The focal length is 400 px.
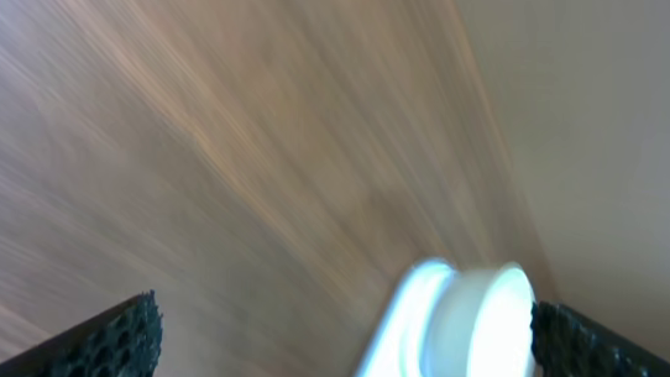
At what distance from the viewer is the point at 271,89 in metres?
0.30

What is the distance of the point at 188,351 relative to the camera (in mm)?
266

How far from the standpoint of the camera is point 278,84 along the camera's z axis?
12.10 inches

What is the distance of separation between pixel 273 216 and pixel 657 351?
106.1 cm

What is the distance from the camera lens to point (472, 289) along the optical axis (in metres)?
0.39

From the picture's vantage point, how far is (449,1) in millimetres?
491

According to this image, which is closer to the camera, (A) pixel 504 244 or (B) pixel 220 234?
(B) pixel 220 234

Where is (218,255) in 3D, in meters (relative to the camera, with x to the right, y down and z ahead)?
(-0.079, 0.045, 0.278)

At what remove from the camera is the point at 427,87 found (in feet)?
1.51

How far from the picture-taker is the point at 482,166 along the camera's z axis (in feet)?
1.91

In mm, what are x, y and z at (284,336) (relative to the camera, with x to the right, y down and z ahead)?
(-39, 118, 324)

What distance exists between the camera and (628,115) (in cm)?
49.3

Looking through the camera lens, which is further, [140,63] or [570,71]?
[570,71]

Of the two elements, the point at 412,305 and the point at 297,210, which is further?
the point at 412,305

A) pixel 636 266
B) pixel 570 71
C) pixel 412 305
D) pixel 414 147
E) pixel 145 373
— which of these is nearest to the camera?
pixel 145 373

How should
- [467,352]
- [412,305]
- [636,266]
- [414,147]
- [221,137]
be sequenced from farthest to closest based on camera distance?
[636,266] > [414,147] > [412,305] > [467,352] > [221,137]

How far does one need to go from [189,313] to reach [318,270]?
0.12 metres

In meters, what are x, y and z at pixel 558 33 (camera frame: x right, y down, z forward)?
(0.269, -0.186, 0.462)

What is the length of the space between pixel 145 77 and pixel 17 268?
0.12m

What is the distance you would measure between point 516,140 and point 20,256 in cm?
62.3

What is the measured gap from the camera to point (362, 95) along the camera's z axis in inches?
14.93

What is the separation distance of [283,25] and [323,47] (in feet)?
0.14

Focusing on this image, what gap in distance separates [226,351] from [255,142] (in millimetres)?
149
